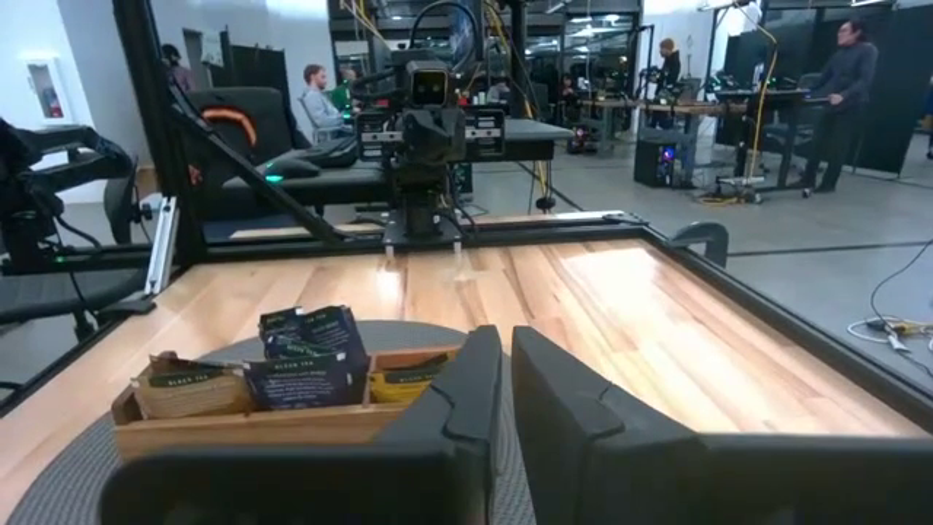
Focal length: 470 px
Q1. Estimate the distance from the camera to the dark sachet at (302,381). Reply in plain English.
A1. From the viewpoint of this photo, the dark sachet at (302,381) is 31.4 cm away.

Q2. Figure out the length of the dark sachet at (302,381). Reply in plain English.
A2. Physically, the dark sachet at (302,381) is about 6.6 cm in length.

